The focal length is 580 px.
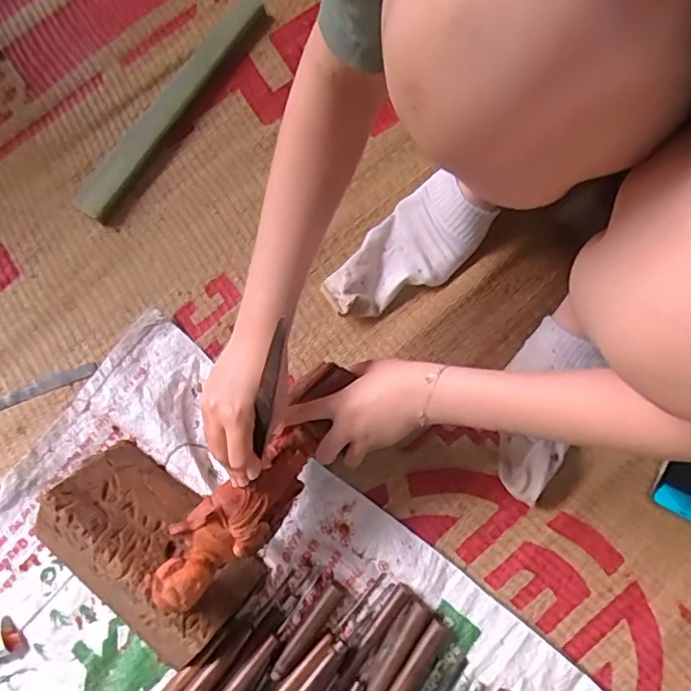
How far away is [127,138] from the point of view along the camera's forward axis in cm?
67.2

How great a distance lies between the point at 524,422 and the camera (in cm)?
44.5

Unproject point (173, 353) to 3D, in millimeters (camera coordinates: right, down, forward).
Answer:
(-190, 8, 635)

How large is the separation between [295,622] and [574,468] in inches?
13.09

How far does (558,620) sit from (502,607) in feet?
0.202

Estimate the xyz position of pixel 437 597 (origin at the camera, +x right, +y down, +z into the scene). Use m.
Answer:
(0.094, 0.257, 0.589)

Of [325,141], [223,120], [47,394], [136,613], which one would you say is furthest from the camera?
[223,120]

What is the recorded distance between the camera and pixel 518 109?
0.209 meters

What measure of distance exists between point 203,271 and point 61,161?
0.215 meters

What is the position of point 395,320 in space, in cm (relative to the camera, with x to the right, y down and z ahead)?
(5.6, -2.8, 64.6)

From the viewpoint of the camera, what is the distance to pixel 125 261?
0.646 metres

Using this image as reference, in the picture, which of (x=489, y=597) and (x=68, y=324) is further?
(x=68, y=324)

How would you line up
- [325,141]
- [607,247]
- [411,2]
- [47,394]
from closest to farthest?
[411,2] → [607,247] → [325,141] → [47,394]

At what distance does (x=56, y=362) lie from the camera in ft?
2.109

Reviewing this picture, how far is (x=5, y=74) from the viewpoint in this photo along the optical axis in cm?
69.1

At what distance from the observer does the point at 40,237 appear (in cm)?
66.4

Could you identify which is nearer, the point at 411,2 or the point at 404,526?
the point at 411,2

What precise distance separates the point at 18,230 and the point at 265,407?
41.7 cm

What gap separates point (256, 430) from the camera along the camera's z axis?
459mm

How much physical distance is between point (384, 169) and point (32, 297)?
0.430 metres

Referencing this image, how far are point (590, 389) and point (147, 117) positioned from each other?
1.870ft

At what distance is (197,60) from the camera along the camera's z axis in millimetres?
695

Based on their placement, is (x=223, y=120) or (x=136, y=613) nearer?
(x=136, y=613)
